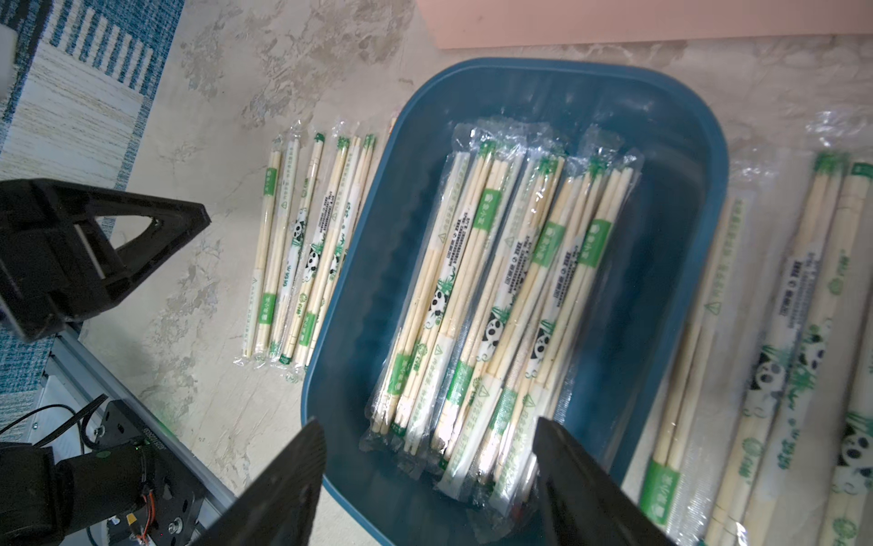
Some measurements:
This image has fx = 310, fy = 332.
- I need the distance between the fingertips and the paired disposable chopsticks near column 496, row 292. Measure in cm. Format: JSON
- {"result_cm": 12.5}
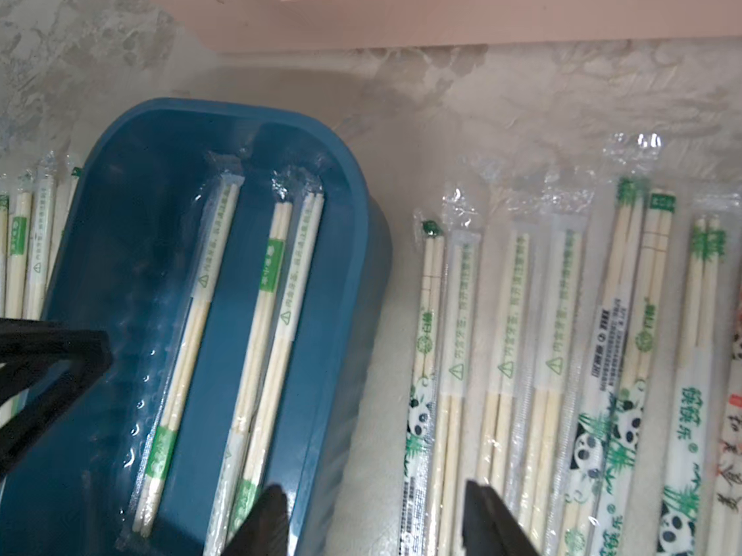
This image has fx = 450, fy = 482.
- I need the distance between the fingertips and the peach organizer near column 573, row 8. Measure in cm. Format: JSON
- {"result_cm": 19.6}
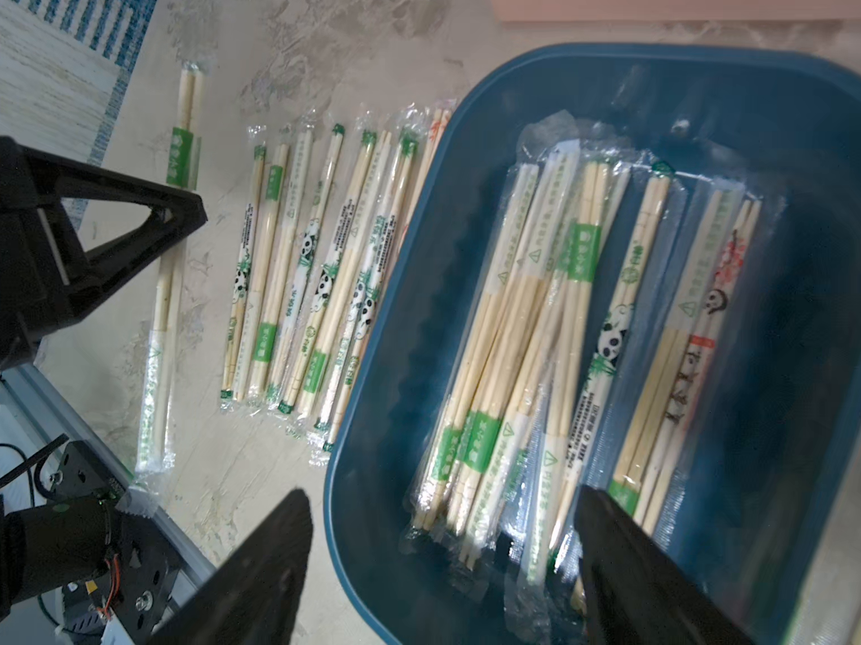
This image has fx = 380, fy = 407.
- I need the distance between the fingertips and the teal storage box near column 848, row 262. Measure in cm. Format: JSON
- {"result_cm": 14.9}
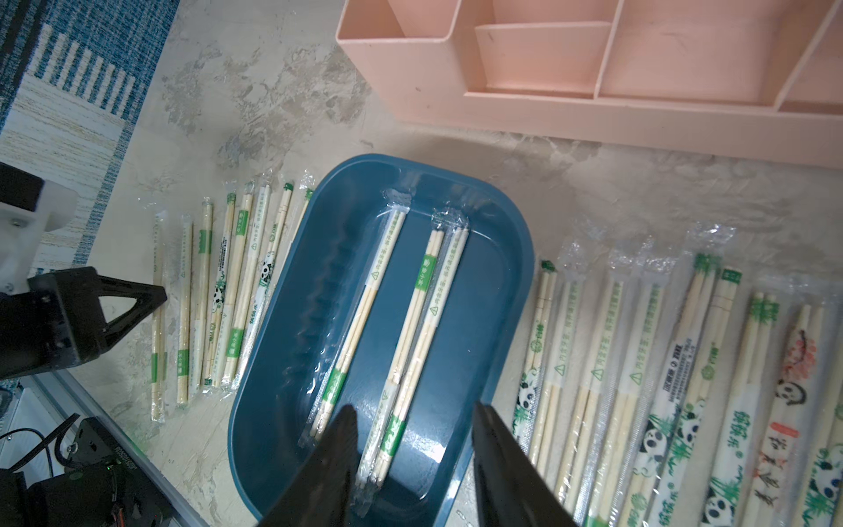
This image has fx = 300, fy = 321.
- I need the distance between the fingertips and the paired disposable chopsticks near column 422, row 310. Measure in cm. Format: JSON
- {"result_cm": 14.9}
